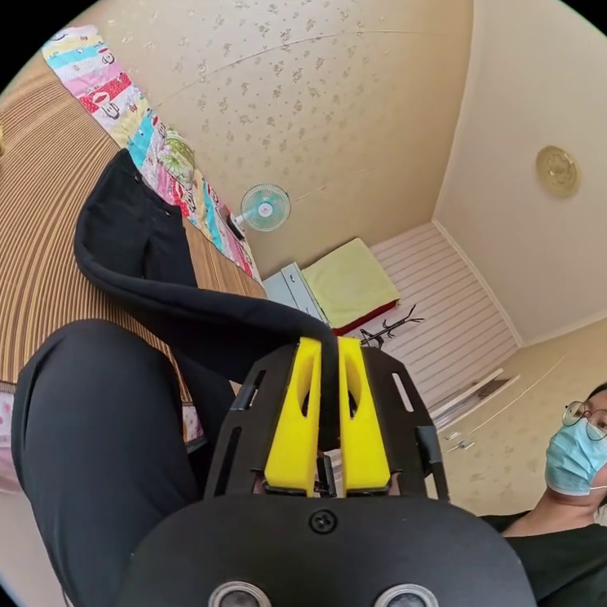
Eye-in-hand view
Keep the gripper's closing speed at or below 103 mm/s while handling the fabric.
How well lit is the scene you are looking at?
The room is evenly and fairly brightly lit, so most things are easy to see.
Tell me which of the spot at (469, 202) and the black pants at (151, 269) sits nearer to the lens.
the black pants at (151, 269)
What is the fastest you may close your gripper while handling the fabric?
I may close my gripper at no more than 103 mm/s.
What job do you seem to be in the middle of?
I seem to be handling a piece of dark clothing on a bed, perhaps to fold or arrange it.
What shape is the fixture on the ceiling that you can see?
Round, like a disc
